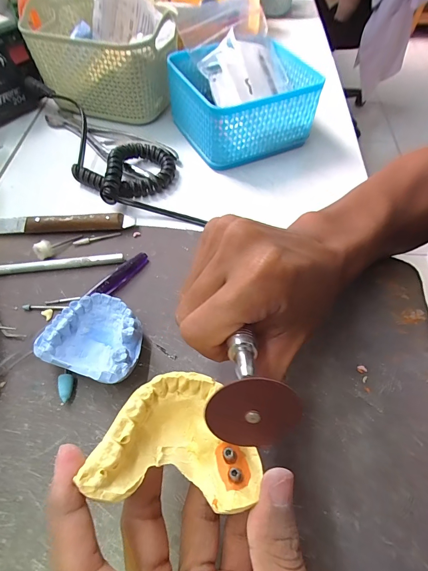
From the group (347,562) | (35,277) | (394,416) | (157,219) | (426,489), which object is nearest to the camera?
(347,562)

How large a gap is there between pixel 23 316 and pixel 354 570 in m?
0.27

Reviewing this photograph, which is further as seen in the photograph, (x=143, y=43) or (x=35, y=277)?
(x=143, y=43)

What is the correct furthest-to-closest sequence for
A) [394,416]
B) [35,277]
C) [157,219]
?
[157,219]
[35,277]
[394,416]

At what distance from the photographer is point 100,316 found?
0.746 ft

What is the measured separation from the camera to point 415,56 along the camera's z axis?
197.1 cm

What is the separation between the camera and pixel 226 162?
1.181ft

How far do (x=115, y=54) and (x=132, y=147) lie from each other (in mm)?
88

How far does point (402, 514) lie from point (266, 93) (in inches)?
14.93

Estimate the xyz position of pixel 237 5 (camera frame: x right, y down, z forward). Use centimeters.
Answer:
(2.3, -29.8, 38.5)

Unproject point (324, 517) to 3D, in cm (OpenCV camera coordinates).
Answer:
(6.3, 13.3, 17.2)

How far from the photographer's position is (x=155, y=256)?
0.947ft

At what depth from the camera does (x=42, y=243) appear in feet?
0.90

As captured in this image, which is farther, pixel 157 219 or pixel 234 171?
pixel 234 171

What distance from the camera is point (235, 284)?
146mm

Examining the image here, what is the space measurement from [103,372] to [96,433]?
0.04 m

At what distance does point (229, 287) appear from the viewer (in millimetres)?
147

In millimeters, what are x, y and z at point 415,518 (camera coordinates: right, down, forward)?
(114, 133, 174)

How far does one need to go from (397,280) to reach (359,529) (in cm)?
19.0

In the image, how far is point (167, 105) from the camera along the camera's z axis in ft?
1.37

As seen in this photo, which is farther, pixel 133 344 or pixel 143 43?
pixel 143 43

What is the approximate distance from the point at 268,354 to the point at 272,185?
241mm

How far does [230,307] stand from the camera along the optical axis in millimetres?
144
